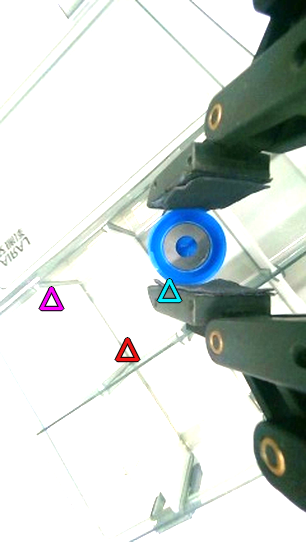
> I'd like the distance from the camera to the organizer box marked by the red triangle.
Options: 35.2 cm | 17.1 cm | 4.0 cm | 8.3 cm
17.1 cm
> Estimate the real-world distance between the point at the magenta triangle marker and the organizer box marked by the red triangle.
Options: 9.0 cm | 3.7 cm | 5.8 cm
5.8 cm
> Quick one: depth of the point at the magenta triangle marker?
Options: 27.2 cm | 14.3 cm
14.3 cm
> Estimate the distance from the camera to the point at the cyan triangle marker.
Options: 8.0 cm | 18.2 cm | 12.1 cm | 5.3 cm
8.0 cm
